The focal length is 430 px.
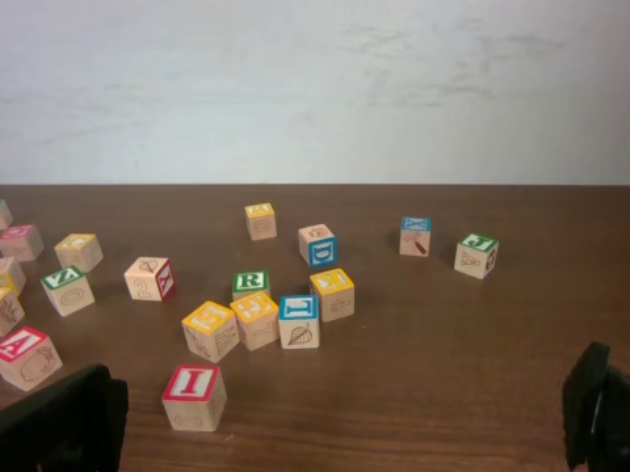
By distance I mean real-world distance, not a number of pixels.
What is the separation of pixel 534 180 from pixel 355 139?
26.1 centimetres

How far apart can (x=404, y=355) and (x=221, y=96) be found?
43.1cm

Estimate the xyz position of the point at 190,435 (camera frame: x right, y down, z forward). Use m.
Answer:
(-0.081, 0.131, 0.280)

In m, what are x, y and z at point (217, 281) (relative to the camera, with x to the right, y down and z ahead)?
(-0.098, 0.045, 0.431)

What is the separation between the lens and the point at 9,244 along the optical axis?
0.468 m

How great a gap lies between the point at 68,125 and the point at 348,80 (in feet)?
1.372

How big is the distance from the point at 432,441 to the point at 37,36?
672 millimetres

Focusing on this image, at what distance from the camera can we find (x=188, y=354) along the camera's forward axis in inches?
13.56

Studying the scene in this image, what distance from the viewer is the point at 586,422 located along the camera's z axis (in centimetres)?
8.3

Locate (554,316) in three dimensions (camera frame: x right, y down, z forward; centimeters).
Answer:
(20.6, 6.9, 36.0)

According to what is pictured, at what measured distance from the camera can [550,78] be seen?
0.522 metres

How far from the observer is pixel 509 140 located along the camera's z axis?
569mm

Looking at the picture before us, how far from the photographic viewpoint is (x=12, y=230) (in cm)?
48.3

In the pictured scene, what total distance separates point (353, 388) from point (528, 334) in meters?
0.154

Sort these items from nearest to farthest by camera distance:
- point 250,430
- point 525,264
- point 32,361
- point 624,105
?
1. point 250,430
2. point 32,361
3. point 525,264
4. point 624,105

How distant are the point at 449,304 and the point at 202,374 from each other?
220mm

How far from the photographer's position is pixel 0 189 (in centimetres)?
68.2

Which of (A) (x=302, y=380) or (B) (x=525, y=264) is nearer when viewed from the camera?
(A) (x=302, y=380)

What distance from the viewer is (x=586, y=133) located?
552 mm

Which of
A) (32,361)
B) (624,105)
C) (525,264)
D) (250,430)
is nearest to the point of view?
(250,430)

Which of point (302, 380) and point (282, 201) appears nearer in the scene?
point (302, 380)

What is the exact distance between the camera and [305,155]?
2.021 ft

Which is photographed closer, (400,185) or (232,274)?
(232,274)
